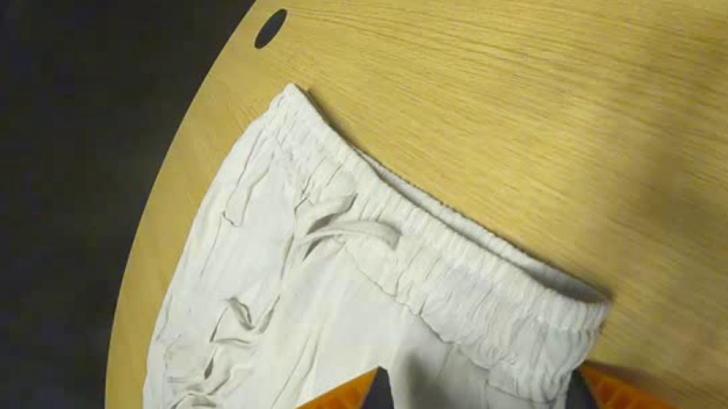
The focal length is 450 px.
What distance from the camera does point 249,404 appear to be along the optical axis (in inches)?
9.86

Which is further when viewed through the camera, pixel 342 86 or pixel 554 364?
pixel 342 86

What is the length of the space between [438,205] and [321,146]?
0.094m

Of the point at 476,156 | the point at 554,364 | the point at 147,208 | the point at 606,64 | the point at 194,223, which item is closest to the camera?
the point at 554,364

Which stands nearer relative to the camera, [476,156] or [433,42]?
[476,156]

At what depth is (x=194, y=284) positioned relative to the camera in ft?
1.180

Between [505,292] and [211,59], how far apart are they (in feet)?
1.859

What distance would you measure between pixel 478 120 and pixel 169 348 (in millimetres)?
366

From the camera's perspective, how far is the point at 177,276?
0.395 metres

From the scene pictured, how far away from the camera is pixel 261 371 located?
24.5 centimetres

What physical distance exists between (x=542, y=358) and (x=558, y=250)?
0.048m

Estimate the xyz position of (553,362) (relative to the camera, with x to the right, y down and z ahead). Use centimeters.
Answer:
(6.3, 6.4, 13.3)

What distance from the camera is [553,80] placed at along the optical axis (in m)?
0.177

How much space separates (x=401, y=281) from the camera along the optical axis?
0.616ft

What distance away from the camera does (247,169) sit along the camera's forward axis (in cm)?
32.3

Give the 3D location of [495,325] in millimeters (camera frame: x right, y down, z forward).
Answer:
(47, 52, 151)

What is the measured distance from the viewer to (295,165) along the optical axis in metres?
0.273

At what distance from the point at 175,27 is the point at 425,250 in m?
0.527

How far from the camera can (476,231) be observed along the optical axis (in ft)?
0.588

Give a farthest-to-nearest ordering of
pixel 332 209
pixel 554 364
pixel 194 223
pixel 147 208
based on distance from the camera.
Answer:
pixel 147 208
pixel 194 223
pixel 332 209
pixel 554 364

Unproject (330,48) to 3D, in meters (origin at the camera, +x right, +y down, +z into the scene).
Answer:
(-0.032, -0.140, 0.330)

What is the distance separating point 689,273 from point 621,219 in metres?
0.035

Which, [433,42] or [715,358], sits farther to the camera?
[433,42]
